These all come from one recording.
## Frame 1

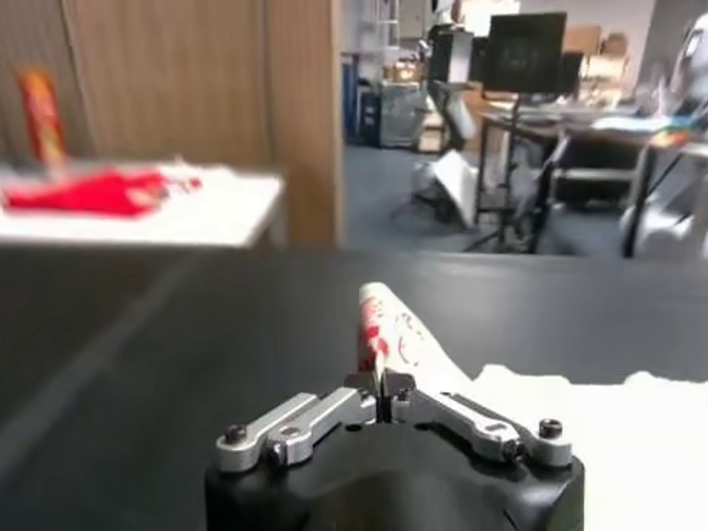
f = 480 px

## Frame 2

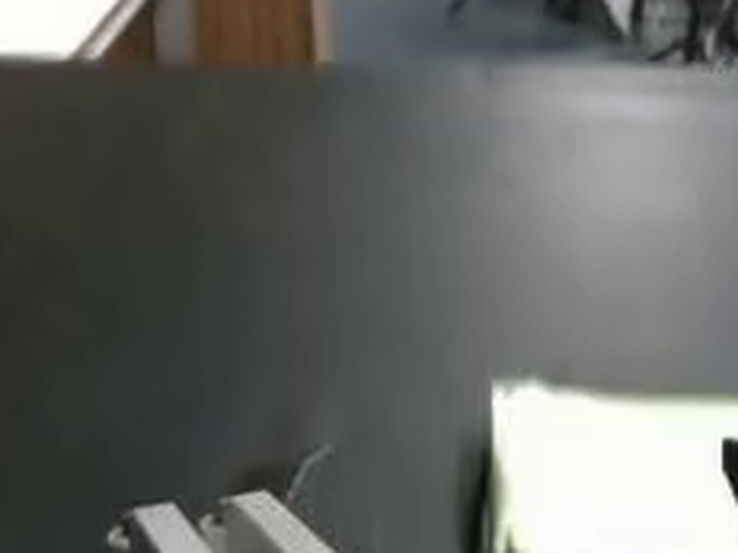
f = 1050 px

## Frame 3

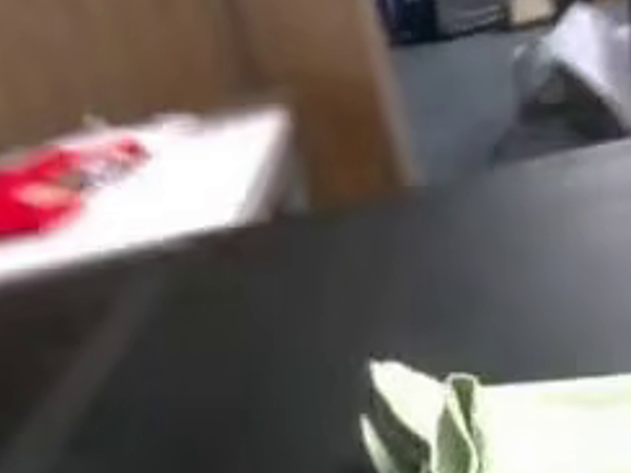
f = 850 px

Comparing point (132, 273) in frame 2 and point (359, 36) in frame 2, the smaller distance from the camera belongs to point (132, 273) in frame 2.
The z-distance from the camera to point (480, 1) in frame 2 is 3.48 meters.
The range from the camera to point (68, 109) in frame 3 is 1.39 meters.
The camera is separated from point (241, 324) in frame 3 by 0.45 meters.
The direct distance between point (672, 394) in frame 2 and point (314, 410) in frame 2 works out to 0.11 meters.
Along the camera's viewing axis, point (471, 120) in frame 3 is 4.03 meters out.
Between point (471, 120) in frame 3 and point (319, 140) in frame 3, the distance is 2.95 meters.
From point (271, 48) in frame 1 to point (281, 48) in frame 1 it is 0.11 meters.
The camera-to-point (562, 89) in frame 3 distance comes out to 3.62 meters.
